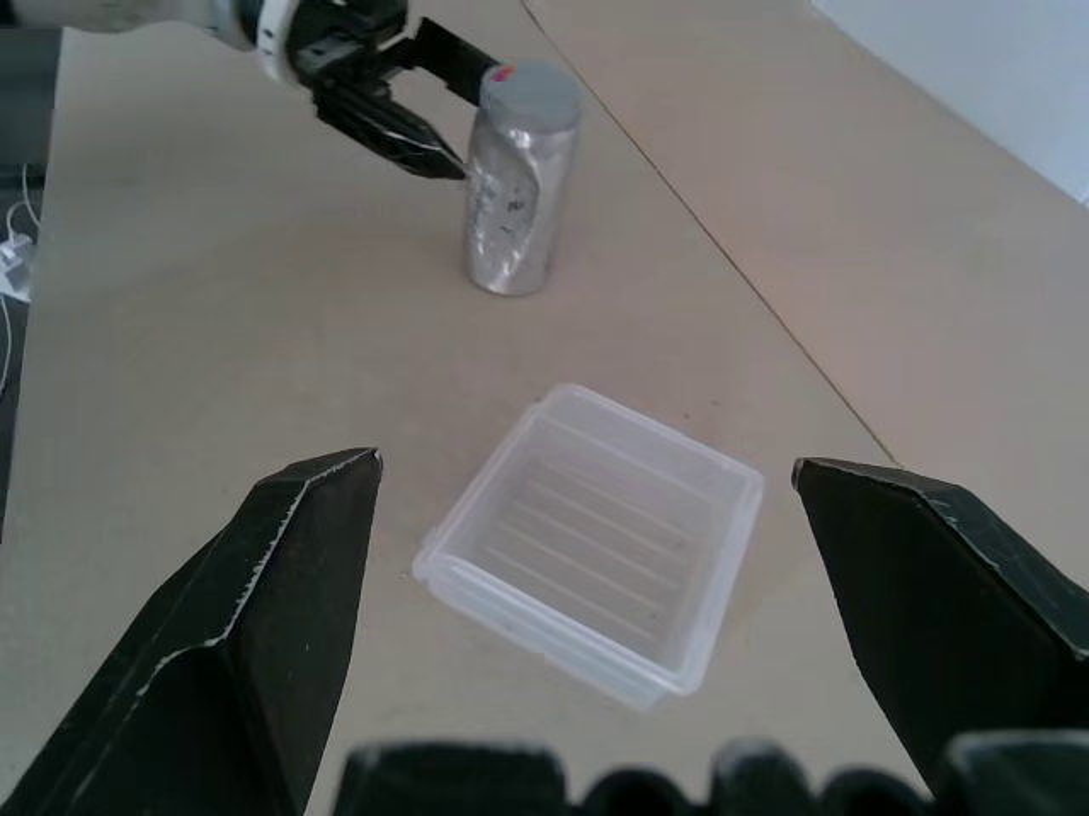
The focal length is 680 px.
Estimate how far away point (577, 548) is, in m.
0.288
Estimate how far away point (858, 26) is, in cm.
72.1
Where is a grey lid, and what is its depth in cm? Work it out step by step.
Position in the image: (531, 94)
Edge pixels: (480, 96), (579, 96)
Size in the image = 579 - 480 = 99 px
Real size ≈ 4.8 cm
Depth = focal length × real size / size in the image = 680 × 4.8 / 99 = 33.0 cm
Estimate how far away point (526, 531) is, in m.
0.289
